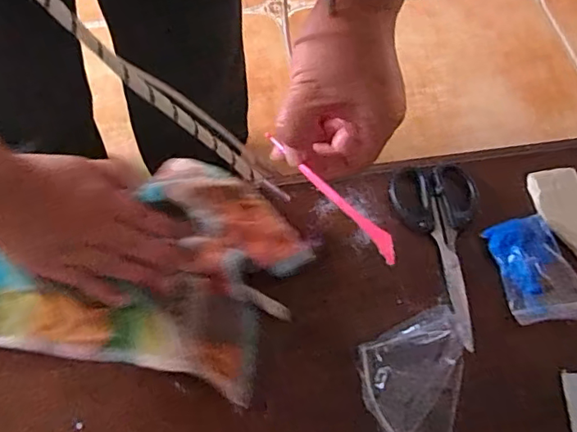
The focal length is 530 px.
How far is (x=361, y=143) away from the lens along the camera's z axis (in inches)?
11.17

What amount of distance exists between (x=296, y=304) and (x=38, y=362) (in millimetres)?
171

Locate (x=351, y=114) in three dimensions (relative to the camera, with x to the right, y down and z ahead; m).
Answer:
(0.033, -0.055, 0.279)

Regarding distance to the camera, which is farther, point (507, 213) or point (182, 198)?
point (507, 213)

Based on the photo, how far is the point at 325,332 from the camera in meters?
0.37

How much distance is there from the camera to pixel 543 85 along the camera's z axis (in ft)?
3.71

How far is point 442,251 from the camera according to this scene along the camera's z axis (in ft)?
1.31

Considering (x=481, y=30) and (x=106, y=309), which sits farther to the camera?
(x=481, y=30)

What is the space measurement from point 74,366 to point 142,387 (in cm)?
4.7

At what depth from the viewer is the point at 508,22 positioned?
119.7 cm

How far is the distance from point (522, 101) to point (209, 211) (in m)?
0.96

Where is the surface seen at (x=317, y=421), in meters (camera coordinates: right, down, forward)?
(0.017, 0.127, 0.352)

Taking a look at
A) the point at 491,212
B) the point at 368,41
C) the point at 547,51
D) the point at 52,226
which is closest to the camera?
the point at 368,41

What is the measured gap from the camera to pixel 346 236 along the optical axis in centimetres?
39.7

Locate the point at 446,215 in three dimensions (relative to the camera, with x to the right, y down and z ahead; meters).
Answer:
(0.117, -0.002, 0.408)

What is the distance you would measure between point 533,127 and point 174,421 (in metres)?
1.00

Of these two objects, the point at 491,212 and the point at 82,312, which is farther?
the point at 491,212

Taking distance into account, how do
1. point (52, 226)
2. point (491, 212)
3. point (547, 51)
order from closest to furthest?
point (52, 226)
point (491, 212)
point (547, 51)

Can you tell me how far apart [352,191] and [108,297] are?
0.19 m

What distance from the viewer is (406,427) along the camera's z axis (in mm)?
356

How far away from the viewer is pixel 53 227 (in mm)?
345

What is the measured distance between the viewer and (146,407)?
34.3cm

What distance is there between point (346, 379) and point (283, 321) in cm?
5.3
